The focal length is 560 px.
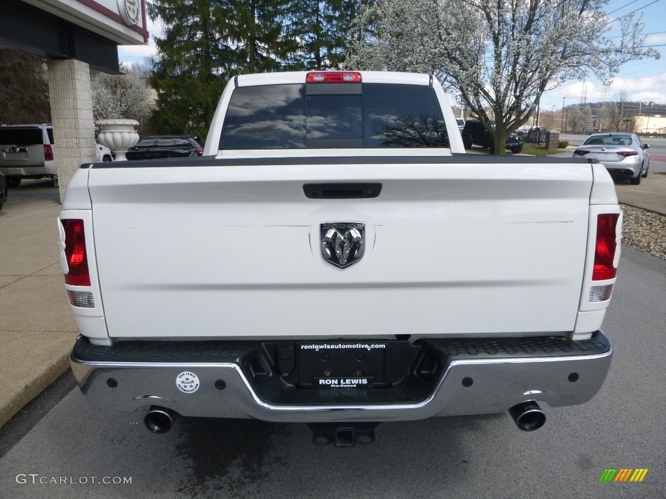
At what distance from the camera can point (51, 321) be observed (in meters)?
5.12

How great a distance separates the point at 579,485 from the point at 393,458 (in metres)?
0.98

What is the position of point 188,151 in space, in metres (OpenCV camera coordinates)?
(-4.85, -3.31, 18.80)

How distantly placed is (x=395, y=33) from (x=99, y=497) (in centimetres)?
2073

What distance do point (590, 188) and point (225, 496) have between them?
228cm

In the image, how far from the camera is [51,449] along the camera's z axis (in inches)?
130

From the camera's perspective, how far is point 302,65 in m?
32.7

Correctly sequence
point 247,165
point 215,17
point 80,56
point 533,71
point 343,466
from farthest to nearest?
point 215,17, point 533,71, point 80,56, point 343,466, point 247,165

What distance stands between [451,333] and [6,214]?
12.3 m

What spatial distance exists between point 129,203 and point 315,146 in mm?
2048

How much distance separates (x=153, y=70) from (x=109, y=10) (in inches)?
885

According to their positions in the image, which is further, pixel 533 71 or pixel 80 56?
pixel 533 71

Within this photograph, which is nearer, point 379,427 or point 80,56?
point 379,427

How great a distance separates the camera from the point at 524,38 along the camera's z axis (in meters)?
17.8

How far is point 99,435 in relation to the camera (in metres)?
3.47

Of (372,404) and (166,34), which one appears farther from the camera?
(166,34)

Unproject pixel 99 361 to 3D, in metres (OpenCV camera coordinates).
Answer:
(-1.01, 0.49, 2.42)

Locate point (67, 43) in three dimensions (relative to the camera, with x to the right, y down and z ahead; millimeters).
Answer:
(-5925, -4616, 12492)

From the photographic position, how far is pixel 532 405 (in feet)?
8.39

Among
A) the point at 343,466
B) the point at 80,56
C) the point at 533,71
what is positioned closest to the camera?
the point at 343,466

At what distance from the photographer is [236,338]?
250 centimetres

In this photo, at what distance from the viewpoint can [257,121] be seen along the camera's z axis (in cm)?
423

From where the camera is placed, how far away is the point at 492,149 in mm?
20328
